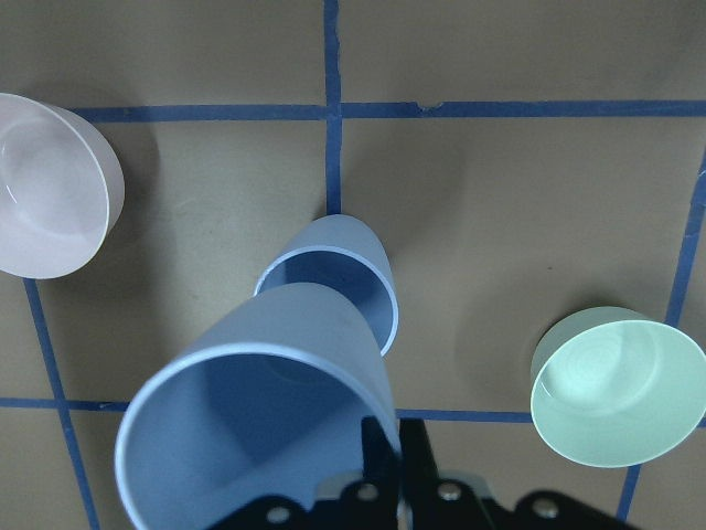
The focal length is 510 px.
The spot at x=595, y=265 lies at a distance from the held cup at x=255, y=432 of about 26.6 centimeters.
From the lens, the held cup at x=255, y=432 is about 20.7 centimeters away.
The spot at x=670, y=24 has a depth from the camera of 30.2 centimeters.
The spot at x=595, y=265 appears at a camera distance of 35.9 centimeters.
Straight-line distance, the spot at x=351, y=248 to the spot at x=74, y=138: 22.3 centimeters.
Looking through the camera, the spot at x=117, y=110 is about 34.0 centimeters away.
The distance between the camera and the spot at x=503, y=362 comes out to 39.1 centimeters.
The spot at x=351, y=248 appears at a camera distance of 25.9 centimeters.
